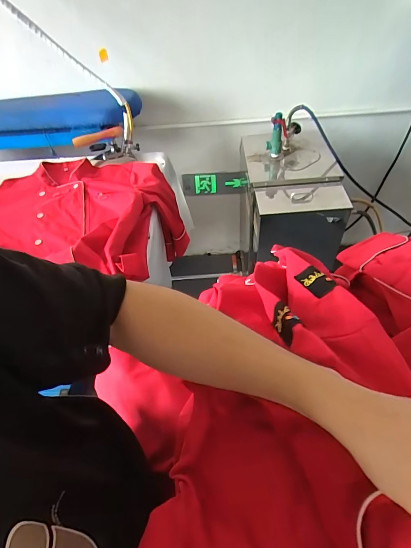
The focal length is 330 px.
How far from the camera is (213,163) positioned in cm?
151.8

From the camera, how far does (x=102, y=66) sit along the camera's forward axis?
1.243 metres

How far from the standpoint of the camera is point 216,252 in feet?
6.361

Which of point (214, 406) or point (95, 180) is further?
point (95, 180)

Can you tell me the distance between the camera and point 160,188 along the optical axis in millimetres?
1038

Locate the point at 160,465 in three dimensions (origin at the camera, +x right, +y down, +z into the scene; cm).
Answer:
(-5.4, 23.0, 39.1)

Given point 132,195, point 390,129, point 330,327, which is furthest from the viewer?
point 390,129

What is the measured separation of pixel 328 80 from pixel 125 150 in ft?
2.649

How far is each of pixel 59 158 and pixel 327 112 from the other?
107.9 centimetres

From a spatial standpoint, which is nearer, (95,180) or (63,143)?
(95,180)

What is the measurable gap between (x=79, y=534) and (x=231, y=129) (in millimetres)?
1406

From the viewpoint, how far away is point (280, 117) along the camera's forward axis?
3.412ft

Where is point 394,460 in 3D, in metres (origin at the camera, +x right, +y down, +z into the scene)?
(0.120, 0.119, 0.207)

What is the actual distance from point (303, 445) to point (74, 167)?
3.600 ft

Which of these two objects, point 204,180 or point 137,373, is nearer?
point 137,373

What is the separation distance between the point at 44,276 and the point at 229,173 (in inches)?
55.75

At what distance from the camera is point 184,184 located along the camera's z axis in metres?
1.639

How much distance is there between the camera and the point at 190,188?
1.655 m

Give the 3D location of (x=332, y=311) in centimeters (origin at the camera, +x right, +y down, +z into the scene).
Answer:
(15.2, 4.5, 39.0)

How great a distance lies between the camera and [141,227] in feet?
2.959

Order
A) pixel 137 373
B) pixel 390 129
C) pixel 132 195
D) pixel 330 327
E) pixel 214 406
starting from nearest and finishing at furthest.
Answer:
pixel 214 406 < pixel 330 327 < pixel 137 373 < pixel 132 195 < pixel 390 129

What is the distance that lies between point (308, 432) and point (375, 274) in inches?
16.42

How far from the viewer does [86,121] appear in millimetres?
1139
